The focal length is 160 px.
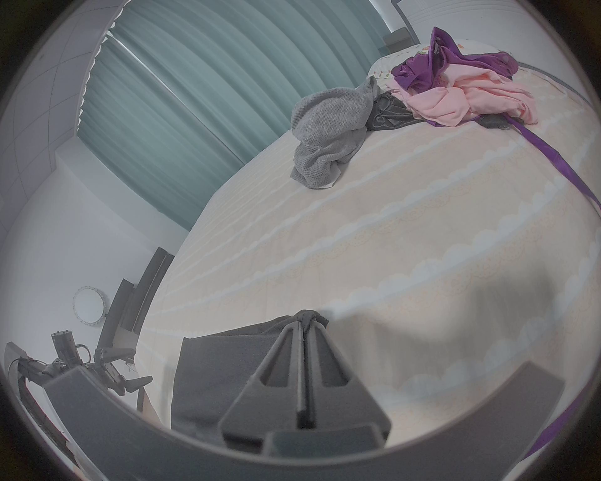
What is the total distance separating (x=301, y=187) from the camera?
306mm

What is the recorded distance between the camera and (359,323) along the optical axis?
116mm

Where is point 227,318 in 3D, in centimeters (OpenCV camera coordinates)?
(-11.1, 11.7, 22.0)

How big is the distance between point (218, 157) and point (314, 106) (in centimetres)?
157.6

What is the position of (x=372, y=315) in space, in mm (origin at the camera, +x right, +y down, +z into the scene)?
(56, 58, 113)

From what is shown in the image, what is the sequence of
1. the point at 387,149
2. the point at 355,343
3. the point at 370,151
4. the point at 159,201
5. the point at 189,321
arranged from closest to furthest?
1. the point at 355,343
2. the point at 387,149
3. the point at 370,151
4. the point at 189,321
5. the point at 159,201

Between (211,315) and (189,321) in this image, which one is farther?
(189,321)

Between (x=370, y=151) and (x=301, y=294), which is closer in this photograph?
(x=301, y=294)

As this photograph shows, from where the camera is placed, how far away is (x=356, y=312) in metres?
0.12

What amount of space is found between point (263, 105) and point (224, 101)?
0.35 metres

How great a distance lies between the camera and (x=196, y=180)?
1652 millimetres

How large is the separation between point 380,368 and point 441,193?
165mm

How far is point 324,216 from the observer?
8.53 inches

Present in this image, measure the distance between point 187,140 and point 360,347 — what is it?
1.99m

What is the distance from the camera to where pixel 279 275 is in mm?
204

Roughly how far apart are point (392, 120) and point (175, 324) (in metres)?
0.69

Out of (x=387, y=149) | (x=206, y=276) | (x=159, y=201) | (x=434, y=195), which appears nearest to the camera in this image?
(x=434, y=195)

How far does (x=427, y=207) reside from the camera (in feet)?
0.43

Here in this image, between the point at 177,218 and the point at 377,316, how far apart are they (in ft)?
9.36

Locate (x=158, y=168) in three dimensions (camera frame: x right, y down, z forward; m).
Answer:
(-1.722, -0.885, 1.478)

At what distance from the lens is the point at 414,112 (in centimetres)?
20.1

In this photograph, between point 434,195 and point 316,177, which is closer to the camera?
point 434,195

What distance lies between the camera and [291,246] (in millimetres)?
223
